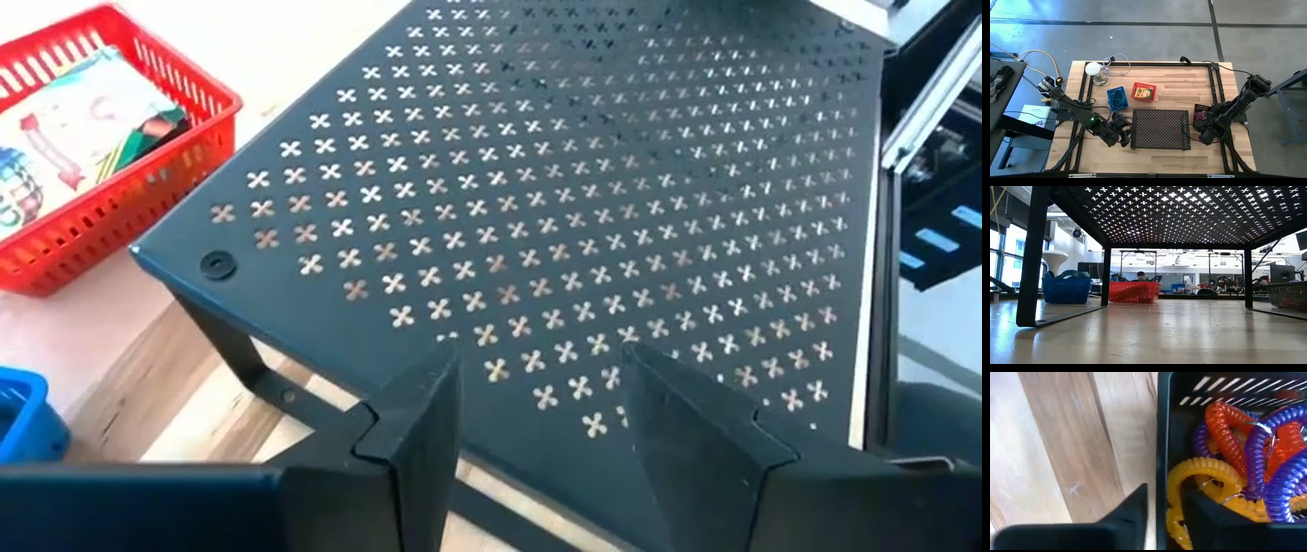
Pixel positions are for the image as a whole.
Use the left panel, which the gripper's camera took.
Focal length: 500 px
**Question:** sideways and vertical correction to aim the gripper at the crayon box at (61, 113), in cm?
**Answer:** Shift 23.8 cm to the left and 4.9 cm up.

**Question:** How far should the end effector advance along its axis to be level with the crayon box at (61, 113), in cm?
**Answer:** Approx. 17.5 cm.

